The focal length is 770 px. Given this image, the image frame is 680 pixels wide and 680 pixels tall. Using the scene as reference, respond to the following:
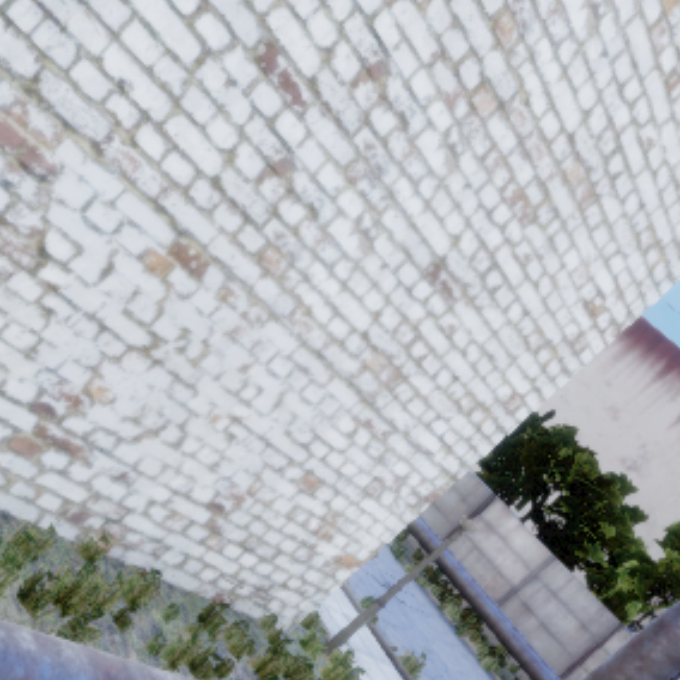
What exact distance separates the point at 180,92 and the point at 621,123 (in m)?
5.76

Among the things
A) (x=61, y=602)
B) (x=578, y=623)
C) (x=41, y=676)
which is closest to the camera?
(x=41, y=676)

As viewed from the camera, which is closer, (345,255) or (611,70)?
(345,255)

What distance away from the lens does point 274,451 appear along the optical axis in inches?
392

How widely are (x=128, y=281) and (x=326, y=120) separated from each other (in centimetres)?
250

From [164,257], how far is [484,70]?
3846 mm

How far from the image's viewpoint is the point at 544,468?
32934 millimetres

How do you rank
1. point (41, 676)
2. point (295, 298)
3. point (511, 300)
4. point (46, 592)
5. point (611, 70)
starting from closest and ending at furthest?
point (41, 676) → point (46, 592) → point (295, 298) → point (611, 70) → point (511, 300)

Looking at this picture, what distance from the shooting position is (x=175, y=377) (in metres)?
8.32

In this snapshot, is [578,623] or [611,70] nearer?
[611,70]

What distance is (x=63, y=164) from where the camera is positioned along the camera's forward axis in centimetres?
623

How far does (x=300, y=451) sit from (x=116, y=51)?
5.87 meters

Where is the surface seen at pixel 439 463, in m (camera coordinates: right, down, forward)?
(1.36, 1.82, 12.16)

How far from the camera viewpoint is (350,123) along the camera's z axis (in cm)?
771

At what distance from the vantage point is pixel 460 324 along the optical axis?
34.5 feet

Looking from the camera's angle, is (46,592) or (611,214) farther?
(611,214)

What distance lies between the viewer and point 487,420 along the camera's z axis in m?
12.2

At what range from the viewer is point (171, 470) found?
9.12 m

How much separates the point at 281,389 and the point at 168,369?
5.37ft

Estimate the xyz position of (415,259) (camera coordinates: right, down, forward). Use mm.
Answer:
(804, -954, 9342)

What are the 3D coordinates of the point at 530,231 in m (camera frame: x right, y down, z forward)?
(2.24, -1.37, 10.17)

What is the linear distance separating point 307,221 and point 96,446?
339cm

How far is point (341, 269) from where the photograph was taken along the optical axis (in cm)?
877
